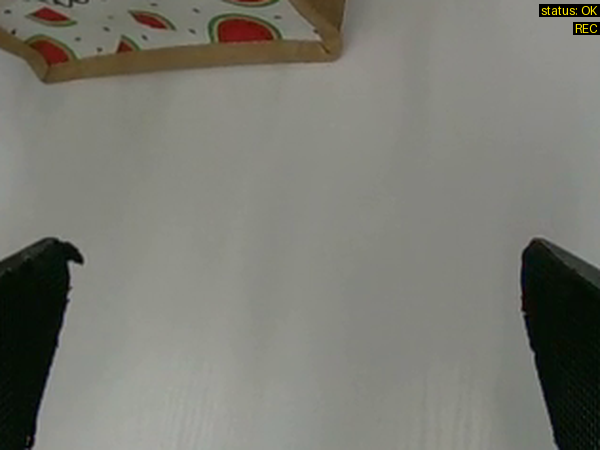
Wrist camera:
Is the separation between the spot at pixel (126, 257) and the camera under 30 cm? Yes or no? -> No.
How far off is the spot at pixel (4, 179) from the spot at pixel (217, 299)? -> 18.9 cm.
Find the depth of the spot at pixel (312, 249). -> 40.2 cm.
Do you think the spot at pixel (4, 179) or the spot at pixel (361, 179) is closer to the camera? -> The spot at pixel (361, 179).
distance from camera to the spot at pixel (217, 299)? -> 41.6 cm.
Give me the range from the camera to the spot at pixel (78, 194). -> 47.3 cm.
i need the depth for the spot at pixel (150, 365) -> 42.2 cm.
